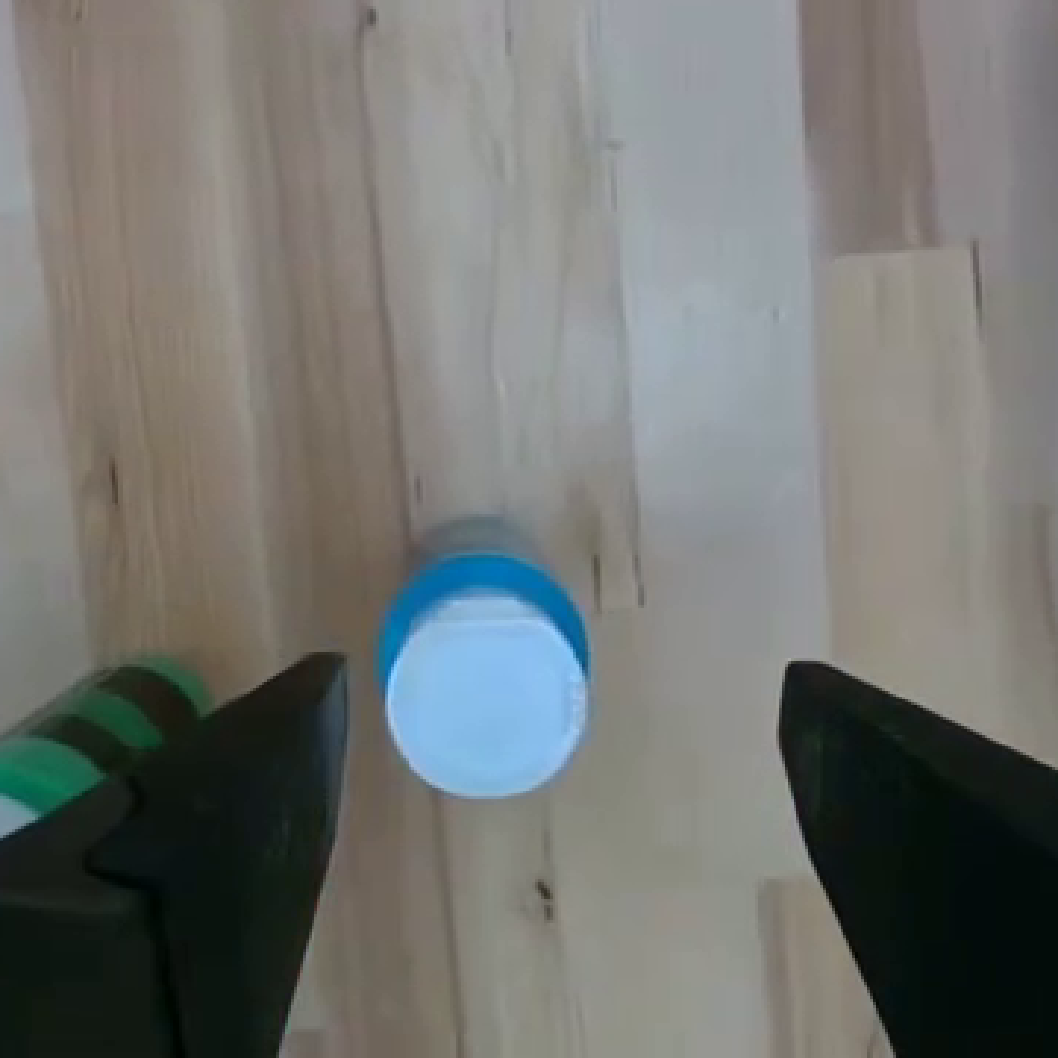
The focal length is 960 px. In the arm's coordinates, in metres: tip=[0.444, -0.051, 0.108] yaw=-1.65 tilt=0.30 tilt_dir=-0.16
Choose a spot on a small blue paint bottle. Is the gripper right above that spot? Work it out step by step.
Small blue paint bottle: pixel (483, 630)
Spot straight below the gripper: (552, 662)
Error right in the image ~ -0.009 m
Error up in the image ~ 0.004 m
Image right, in the arm's axes = (cos(yaw), sin(yaw)) = (cos(-1.65), sin(-1.65)) = (-0.079, -0.997)
Image up, in the arm's axes = (-sin(yaw), cos(yaw)) = (0.997, -0.079)
Move = error right * image right + error up * image up = -0.009 * (-0.079, -0.997) + 0.004 * (0.997, -0.079) = (0.005, 0.009) m
Target = tip + move = (0.444, -0.051) + (0.005, 0.009) = (0.449, -0.042) m
Length of the move = sqrt(0.005**2 + 0.009**2) = 0.010 m
Lined up (within 0.02 m)? 0.010 < 0.02, so yes
